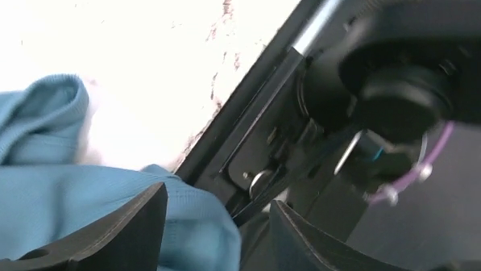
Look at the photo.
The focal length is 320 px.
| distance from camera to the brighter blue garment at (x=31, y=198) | 16.9 centimeters |
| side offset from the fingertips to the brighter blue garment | 10.0 centimeters to the left |
